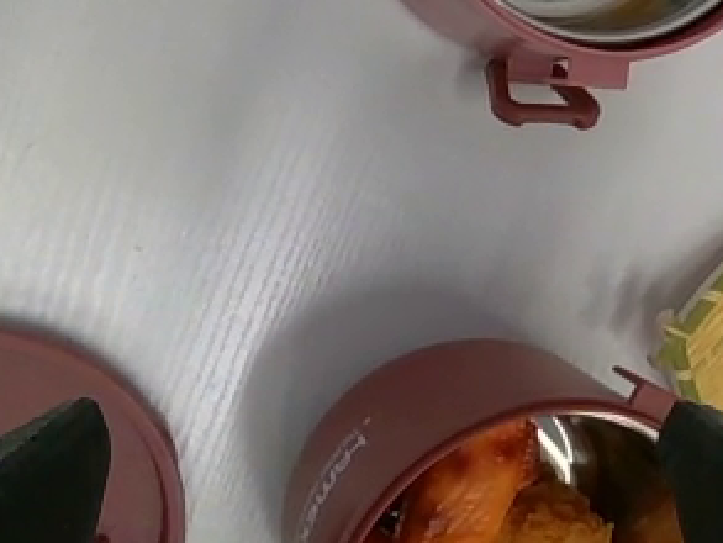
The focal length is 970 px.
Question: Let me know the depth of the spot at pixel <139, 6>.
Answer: It's roughly 0.318 m from the lens.

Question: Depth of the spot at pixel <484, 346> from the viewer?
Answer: I'd estimate 0.339 m.

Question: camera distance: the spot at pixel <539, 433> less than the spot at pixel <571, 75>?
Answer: no

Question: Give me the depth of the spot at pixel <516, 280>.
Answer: That's 0.370 m.

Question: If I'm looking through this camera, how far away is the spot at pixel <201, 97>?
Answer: It's about 0.329 m away.

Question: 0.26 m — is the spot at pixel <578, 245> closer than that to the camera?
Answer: no

